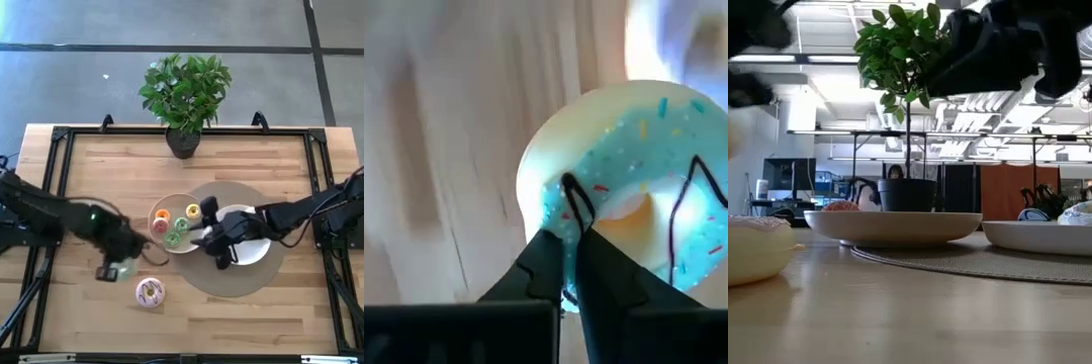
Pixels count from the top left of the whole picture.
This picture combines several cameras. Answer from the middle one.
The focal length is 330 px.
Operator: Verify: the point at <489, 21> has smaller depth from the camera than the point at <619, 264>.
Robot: No
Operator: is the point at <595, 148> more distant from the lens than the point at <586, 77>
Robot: No
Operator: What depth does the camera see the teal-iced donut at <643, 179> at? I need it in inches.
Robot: 3.7
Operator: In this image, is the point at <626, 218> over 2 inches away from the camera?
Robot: Yes
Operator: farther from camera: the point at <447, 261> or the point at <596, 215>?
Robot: point at <447, 261>
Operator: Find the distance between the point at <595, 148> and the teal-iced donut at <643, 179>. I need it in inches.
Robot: 0.7
